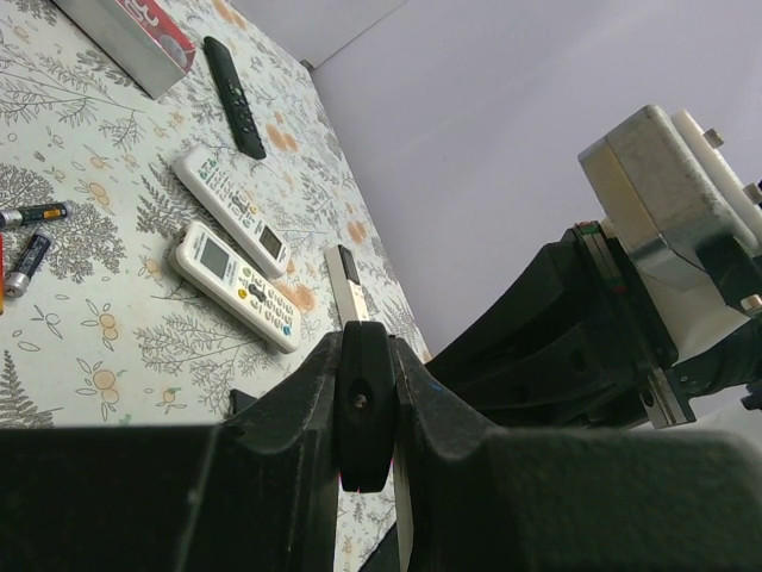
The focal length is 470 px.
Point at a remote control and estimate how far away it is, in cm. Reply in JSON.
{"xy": [210, 265], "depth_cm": 34.2}
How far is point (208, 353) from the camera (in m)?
0.335
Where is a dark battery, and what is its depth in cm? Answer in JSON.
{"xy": [17, 283], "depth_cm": 22.7}
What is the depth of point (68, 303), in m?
0.256
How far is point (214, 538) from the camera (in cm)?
3.6
